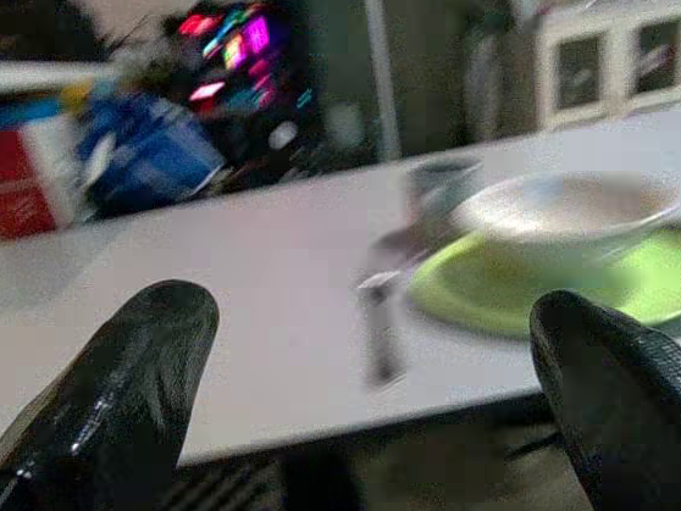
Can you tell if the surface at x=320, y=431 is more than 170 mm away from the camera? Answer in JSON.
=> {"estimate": true}
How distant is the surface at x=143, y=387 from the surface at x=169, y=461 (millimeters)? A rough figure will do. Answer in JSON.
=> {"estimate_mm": 18}
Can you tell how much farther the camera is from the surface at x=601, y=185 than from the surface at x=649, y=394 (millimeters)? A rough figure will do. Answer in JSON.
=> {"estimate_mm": 374}
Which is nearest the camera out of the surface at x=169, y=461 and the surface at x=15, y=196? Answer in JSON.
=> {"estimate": "surface at x=169, y=461"}
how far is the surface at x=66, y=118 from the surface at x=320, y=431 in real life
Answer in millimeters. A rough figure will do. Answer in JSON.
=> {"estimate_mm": 1005}
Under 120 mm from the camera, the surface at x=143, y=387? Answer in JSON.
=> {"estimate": true}
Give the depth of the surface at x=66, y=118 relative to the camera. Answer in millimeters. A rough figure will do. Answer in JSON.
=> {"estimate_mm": 1033}
